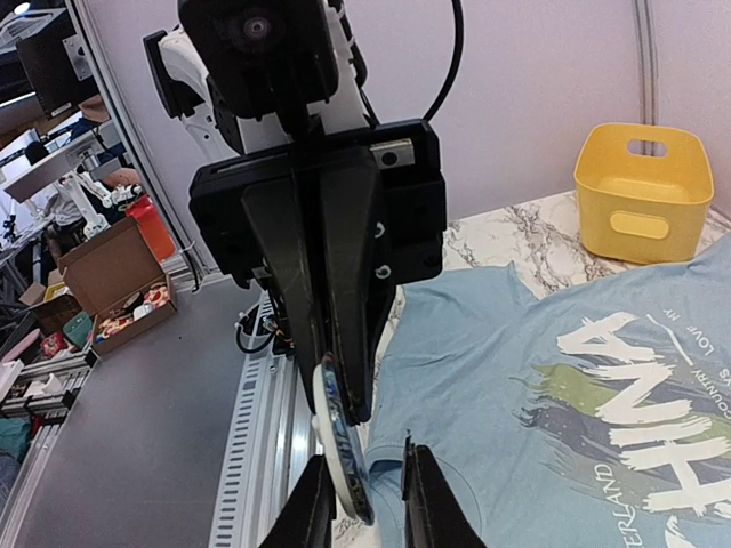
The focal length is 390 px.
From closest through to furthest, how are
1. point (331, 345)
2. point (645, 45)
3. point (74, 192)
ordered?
point (331, 345)
point (645, 45)
point (74, 192)

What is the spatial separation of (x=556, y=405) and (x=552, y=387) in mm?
24

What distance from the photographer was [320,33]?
92mm

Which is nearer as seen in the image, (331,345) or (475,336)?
(331,345)

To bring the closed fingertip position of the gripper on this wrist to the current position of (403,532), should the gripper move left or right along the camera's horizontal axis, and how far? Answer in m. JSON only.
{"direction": "right", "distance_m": 0.040}

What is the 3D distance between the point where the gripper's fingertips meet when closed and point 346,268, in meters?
0.06

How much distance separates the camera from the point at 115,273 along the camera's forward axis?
73.8 centimetres

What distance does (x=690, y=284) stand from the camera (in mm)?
394

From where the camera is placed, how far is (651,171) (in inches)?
22.99

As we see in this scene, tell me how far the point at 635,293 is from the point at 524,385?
209mm

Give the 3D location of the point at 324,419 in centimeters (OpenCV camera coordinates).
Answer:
(-0.7, 3.2, 8.1)

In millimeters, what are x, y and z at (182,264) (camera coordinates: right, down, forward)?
(-421, -17, 892)

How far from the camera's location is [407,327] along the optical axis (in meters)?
0.51

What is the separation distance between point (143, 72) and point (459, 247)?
0.64 meters

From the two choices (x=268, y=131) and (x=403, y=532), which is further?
(x=403, y=532)

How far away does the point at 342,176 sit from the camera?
126 mm

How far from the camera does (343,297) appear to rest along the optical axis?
0.359 feet

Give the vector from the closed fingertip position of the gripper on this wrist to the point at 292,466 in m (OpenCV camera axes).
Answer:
(-0.069, 0.157, 0.290)

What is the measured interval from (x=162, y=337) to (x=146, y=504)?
342 millimetres

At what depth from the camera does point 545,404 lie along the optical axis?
35.1cm

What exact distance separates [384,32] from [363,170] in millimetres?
581

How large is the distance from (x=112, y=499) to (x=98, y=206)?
1.09 metres

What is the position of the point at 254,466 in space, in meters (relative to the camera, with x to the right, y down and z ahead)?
(-0.114, 0.219, 0.394)

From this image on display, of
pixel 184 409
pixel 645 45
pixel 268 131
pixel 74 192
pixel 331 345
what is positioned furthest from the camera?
pixel 74 192

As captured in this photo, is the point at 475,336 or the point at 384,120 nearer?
the point at 475,336

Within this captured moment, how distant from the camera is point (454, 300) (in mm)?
522

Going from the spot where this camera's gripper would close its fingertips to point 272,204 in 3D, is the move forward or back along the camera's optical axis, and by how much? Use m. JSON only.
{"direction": "forward", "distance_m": 0.032}
